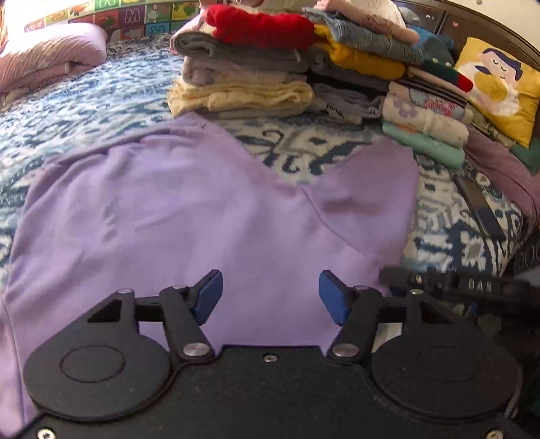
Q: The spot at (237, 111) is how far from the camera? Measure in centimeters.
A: 44.5 centimeters.
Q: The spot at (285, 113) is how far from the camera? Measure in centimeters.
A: 48.0 centimeters.
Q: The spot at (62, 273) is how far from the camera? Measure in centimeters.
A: 17.1 centimeters.
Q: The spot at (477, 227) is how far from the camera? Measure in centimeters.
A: 32.0 centimeters.
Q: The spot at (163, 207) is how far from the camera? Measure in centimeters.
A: 25.3 centimeters.
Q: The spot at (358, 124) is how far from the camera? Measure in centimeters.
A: 51.8 centimeters.
